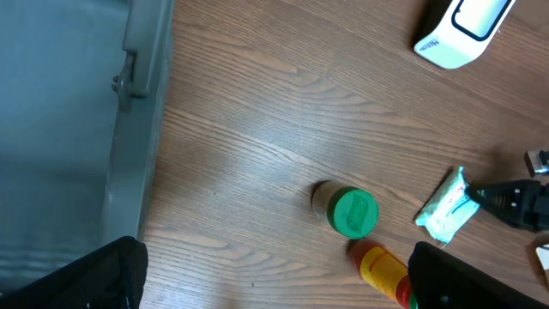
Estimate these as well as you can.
estimated depth of point (377, 187): 46.5 cm
farther item, point (346, 216) vs point (494, 196): point (494, 196)
point (166, 13) range from camera: 21.1 cm
point (413, 55) farther than point (79, 96) by: 10.8 cm
